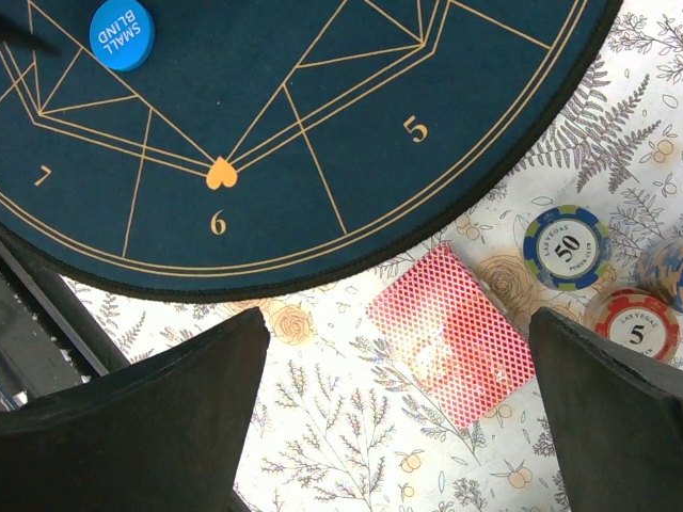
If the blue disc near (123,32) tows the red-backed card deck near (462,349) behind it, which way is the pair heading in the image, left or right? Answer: left
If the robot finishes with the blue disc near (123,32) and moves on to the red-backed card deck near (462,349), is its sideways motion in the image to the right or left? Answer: right
